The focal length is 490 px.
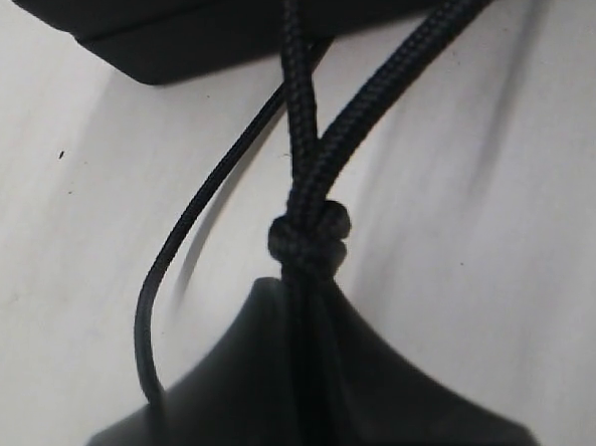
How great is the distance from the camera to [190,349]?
0.845 ft

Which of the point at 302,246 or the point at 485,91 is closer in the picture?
the point at 302,246

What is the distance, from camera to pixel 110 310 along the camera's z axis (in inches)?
10.70

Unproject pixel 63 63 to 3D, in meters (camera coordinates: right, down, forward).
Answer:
(-0.144, -0.098, 0.302)

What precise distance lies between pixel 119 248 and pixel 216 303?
0.214 feet

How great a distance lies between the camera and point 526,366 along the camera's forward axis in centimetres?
21.9

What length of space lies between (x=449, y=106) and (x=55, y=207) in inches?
8.79

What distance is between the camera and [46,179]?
11.41 inches

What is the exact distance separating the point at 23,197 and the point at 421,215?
0.228 metres

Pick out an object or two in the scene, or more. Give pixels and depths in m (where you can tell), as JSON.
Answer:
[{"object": "case", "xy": [175, 26], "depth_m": 0.213}, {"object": "smooth thin strand", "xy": [175, 246]}, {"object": "small knot", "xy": [309, 238], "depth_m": 0.121}]

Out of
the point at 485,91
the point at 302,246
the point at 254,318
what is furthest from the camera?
the point at 485,91

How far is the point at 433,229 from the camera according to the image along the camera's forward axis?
0.772 ft

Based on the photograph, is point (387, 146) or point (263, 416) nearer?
point (263, 416)

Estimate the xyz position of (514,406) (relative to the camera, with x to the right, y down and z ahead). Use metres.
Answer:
(0.092, 0.078, 0.218)

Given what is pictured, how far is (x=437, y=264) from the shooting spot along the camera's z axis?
0.233 m

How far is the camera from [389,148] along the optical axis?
0.798ft

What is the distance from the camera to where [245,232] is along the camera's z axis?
259mm

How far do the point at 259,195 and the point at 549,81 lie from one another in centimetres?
14.8
